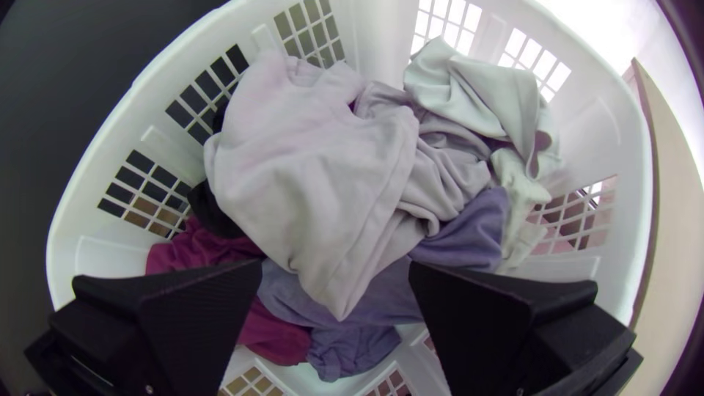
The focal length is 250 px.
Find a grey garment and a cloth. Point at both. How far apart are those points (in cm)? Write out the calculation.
Grey garment: pixel (448, 177), depth: about 18.5 cm
Cloth: pixel (309, 165), depth: about 17.0 cm
Gap across the image: about 10.7 cm
Depth gap = 18.5 - 17.0 = 1.5 cm
Total distance = sqrt(gap across the image^2 + depth gap^2) = sqrt(10.7^2 + 1.5^2) = 10.8 cm
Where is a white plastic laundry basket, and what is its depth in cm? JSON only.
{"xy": [123, 207], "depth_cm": 20.5}
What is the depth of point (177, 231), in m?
0.286
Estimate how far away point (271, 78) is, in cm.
19.2
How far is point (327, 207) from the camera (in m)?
0.165
